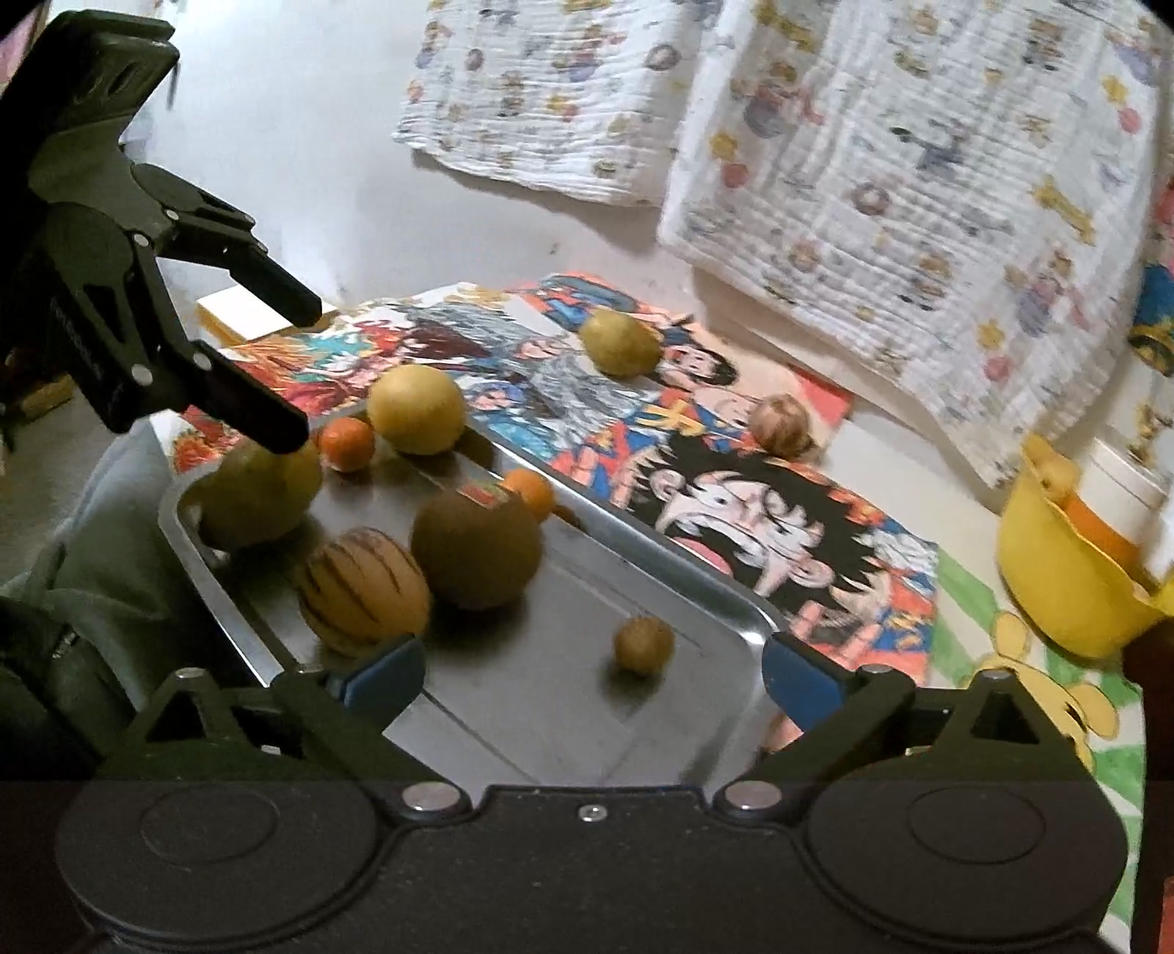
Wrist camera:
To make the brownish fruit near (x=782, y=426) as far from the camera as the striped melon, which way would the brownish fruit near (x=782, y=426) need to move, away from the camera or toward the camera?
Toward the camera.
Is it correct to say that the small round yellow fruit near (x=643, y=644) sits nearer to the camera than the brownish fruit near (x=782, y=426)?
Yes.
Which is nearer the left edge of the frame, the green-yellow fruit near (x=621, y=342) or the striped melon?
The striped melon.
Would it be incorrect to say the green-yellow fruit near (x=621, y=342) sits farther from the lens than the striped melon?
No.
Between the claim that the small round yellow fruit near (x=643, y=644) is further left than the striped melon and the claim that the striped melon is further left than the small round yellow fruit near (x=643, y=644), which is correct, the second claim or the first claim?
The second claim.
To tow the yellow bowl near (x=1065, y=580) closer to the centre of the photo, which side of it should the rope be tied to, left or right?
Left.
